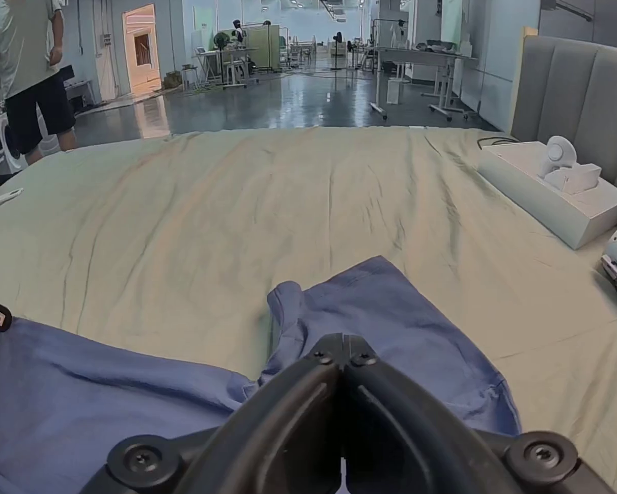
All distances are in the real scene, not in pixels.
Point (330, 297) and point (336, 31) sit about 276.6 in from each other.
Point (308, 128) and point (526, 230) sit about 26.1 in from each other.
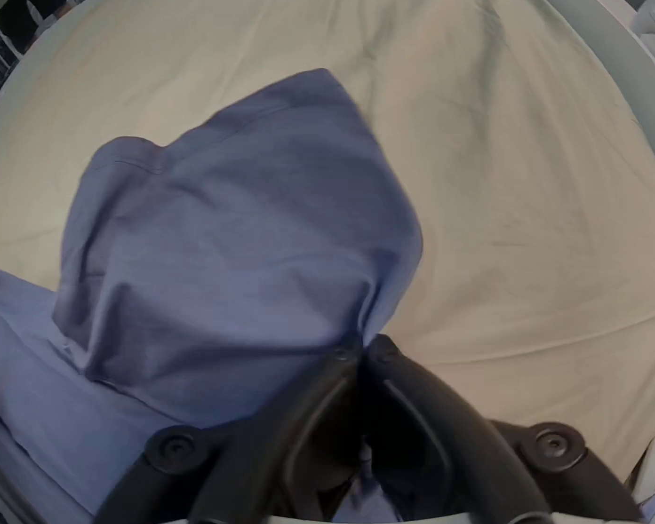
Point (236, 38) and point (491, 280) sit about 9.3 in from each other.
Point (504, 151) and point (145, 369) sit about 9.1 in from each other.
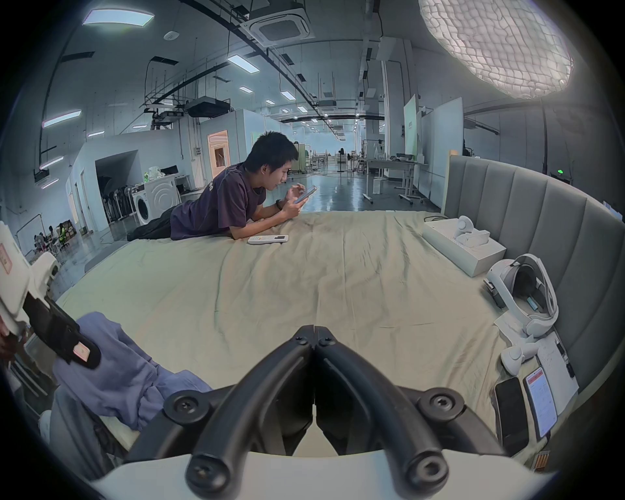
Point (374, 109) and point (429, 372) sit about 306.1 in from each other.
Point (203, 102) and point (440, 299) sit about 301.0 in from each other.
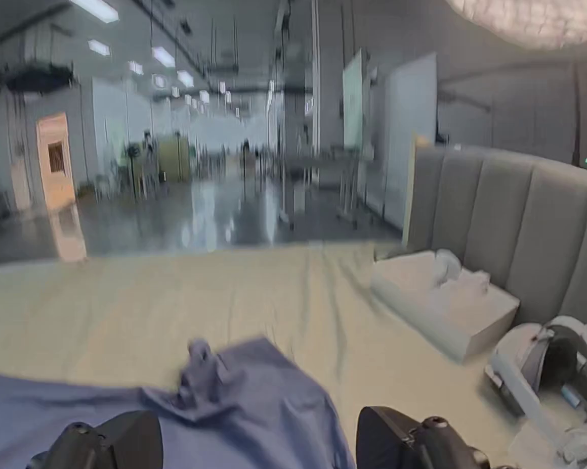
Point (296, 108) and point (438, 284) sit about 280.3 in from each other.
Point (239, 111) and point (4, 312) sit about 276.2 in from each other.
